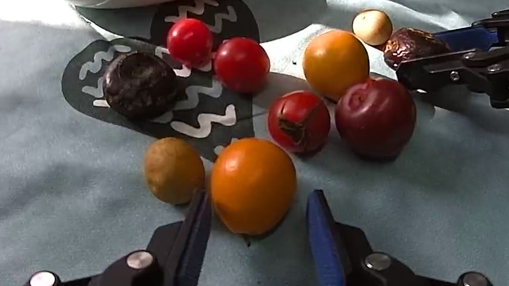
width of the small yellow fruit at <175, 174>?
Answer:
2.6 centimeters
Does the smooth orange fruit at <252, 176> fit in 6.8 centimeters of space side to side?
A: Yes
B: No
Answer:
A: Yes
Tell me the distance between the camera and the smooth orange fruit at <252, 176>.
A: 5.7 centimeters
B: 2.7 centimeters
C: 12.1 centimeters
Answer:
C: 12.1 centimeters
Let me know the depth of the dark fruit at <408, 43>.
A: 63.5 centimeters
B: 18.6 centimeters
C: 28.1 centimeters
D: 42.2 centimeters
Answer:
B: 18.6 centimeters
